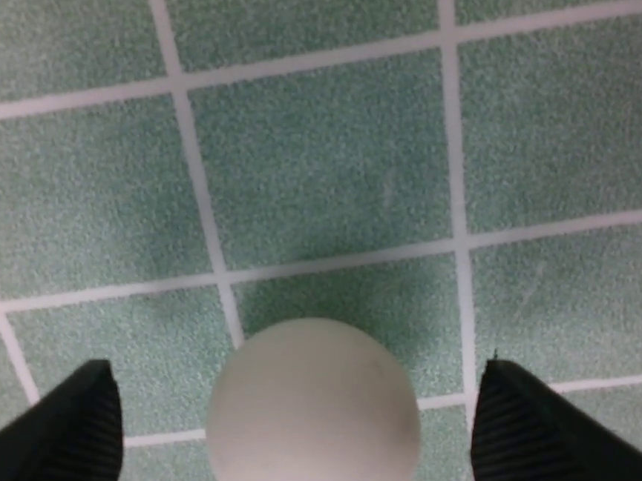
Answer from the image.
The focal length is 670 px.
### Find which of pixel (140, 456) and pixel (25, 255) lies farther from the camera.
pixel (140, 456)

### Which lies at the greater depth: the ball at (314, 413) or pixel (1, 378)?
pixel (1, 378)

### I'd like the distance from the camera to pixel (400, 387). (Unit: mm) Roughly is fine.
about 120 mm

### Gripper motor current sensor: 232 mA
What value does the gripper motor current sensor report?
The gripper motor current sensor reports 232 mA.

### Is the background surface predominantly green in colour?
Yes, it is.

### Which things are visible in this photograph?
A pale rounded object, a surface with light grid lines, and two dark gripper fingers.

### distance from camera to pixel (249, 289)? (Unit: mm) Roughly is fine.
about 135 mm

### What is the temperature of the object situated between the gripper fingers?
The temperature of that object cannot be determined from the photograph.

